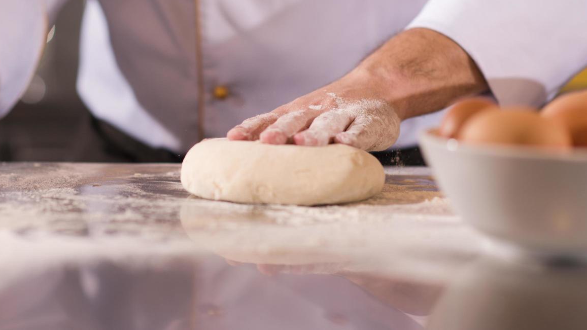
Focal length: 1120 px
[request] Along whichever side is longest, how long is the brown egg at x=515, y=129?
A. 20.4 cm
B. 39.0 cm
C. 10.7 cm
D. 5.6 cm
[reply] D.
